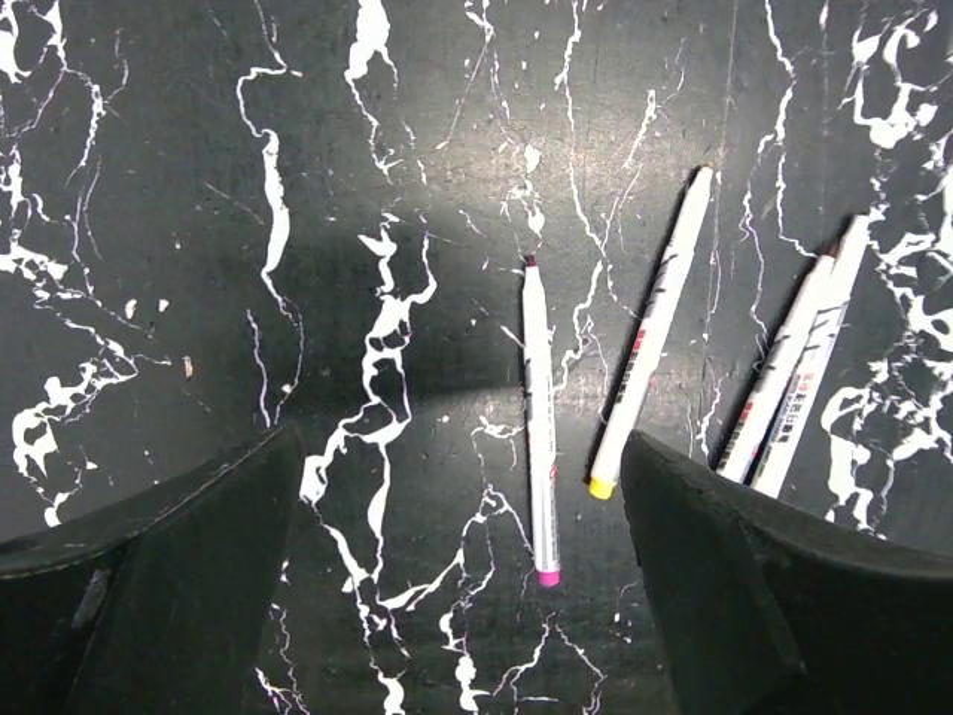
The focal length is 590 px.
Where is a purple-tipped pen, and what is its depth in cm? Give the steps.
Pixel: (539, 425)
Edge pixels: (532, 255), (548, 585)
Size in the image = √((548 - 532)² + (585 - 255)²) = 330 px
Physical size ≈ 13.1 cm
Distance from the camera = focal length × physical size / size in the image = 590 × 13.1 / 330 = 23.4 cm
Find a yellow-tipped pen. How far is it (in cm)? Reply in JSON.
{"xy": [648, 359], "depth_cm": 21.7}
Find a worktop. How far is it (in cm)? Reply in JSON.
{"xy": [180, 179], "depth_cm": 20.2}
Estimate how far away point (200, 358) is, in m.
0.216
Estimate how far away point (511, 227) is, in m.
0.212
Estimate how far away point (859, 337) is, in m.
0.230
